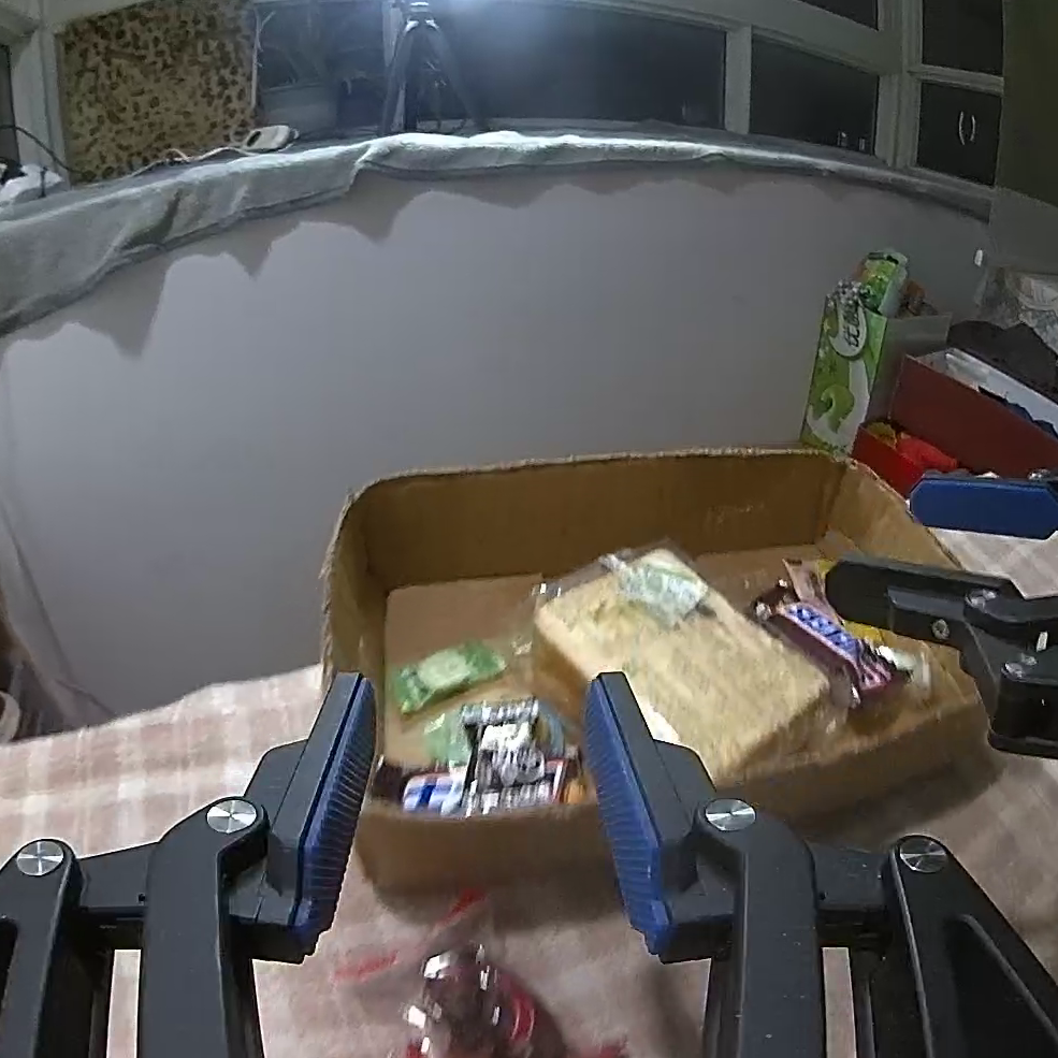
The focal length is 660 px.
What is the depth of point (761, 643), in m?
0.242
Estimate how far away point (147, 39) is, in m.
0.840
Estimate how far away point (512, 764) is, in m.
0.208
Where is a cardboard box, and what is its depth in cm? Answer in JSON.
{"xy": [436, 559], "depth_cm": 32.1}
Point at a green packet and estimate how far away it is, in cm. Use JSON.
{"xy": [448, 670], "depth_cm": 27.6}
